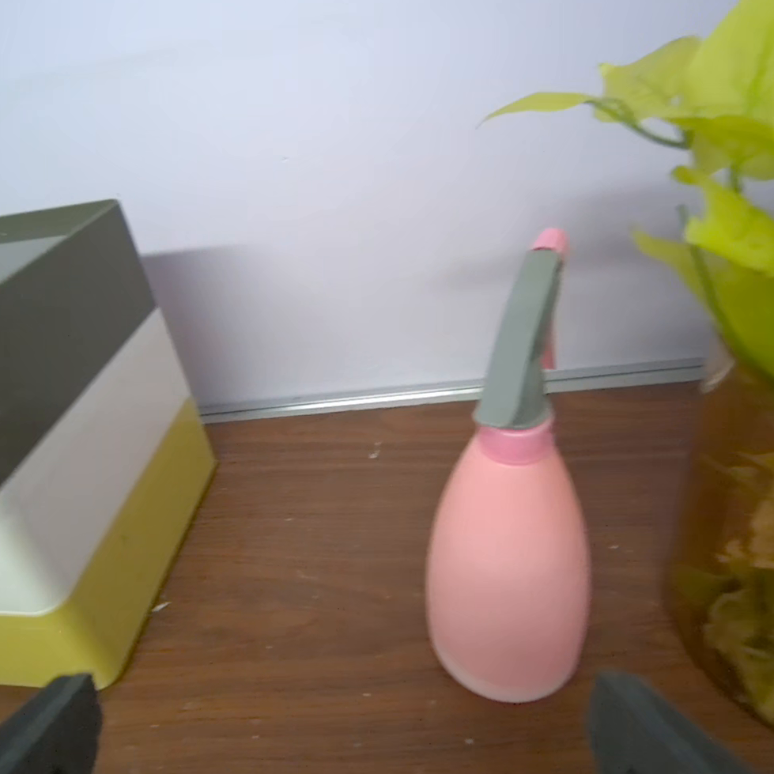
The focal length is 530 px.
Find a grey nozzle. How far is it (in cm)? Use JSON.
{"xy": [514, 347], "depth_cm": 20.1}
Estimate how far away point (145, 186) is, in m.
0.425
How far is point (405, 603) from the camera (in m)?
0.335
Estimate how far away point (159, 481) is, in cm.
38.2
